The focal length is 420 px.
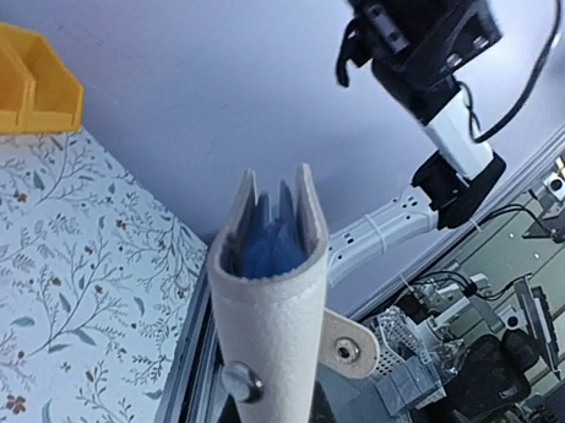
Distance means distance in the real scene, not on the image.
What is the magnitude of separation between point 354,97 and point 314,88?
7.3cm

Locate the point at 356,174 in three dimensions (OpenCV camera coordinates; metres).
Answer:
(0.136, -0.067, 0.760)

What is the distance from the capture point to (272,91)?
704mm

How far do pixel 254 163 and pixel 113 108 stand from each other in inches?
11.09

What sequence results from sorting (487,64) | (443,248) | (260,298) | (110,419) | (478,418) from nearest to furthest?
(260,298)
(110,419)
(487,64)
(443,248)
(478,418)

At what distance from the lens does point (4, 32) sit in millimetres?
469

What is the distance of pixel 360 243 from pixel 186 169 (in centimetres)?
36.5

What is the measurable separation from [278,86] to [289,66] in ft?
0.129

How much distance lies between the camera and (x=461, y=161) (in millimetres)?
497

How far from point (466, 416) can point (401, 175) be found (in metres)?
1.727

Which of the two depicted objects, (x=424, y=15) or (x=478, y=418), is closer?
(x=424, y=15)

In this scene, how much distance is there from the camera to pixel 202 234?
797mm

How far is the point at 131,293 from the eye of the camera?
1.563 feet

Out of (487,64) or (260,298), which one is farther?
(487,64)

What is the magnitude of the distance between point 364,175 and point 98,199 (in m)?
0.464

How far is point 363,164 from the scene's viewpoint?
0.753 metres

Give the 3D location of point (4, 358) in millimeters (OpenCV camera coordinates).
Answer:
(-227, 124, 277)

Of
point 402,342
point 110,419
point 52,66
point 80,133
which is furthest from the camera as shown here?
point 402,342

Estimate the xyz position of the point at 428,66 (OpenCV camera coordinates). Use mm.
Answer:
(87, -84, 226)

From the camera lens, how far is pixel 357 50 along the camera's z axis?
32.4 centimetres

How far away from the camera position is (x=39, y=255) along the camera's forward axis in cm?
39.2

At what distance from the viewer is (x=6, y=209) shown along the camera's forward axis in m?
0.390

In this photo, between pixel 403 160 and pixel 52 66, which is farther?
pixel 403 160
